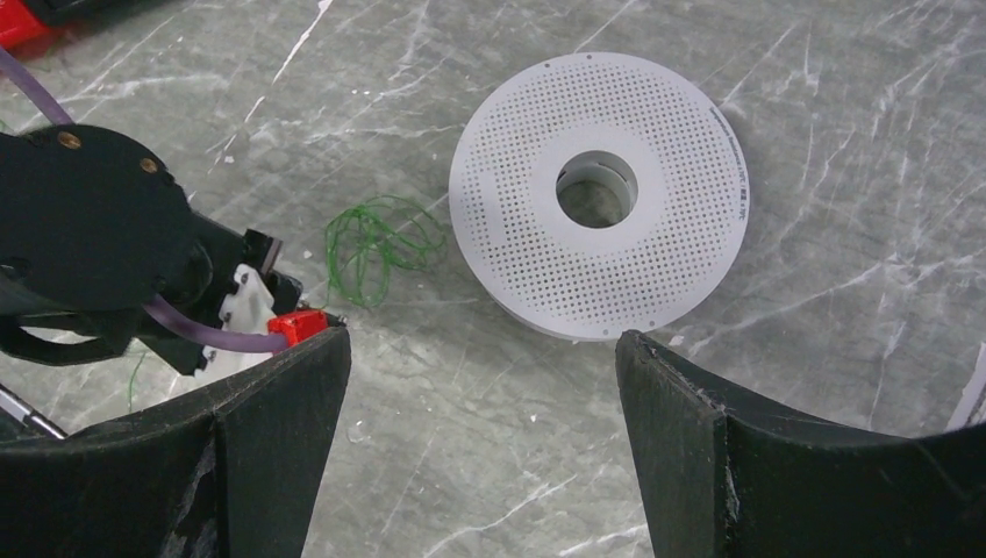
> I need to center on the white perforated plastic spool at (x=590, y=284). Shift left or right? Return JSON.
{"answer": "right"}
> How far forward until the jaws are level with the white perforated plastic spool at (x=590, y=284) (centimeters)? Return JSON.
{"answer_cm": 12.6}
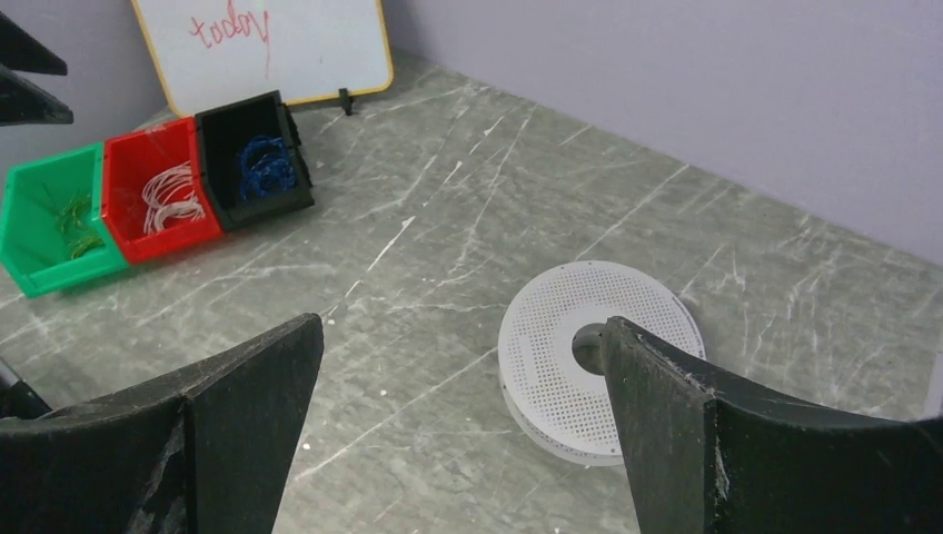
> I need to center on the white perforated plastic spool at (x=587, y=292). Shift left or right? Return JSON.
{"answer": "right"}
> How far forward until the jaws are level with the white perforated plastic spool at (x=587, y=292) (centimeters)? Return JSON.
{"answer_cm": 22.3}
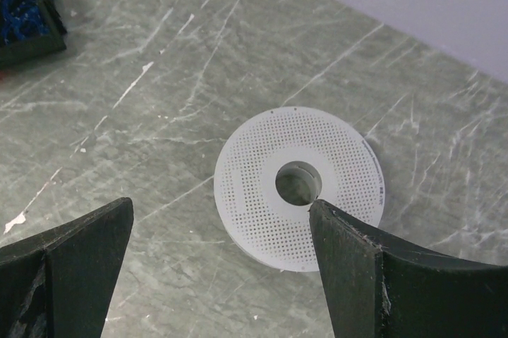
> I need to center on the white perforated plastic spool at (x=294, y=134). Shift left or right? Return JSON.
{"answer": "right"}
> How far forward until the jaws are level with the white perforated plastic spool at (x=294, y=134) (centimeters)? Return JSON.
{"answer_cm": 19.4}
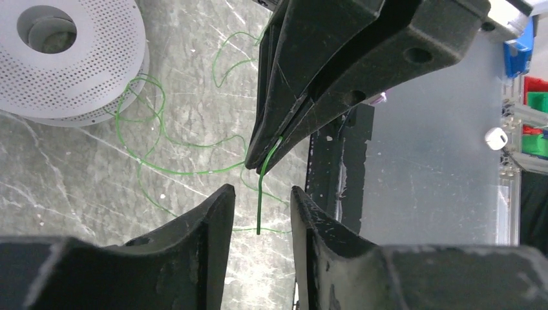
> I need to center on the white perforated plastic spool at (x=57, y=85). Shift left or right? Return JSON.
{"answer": "left"}
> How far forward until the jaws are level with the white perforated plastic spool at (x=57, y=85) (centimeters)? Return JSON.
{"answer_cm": 17.2}
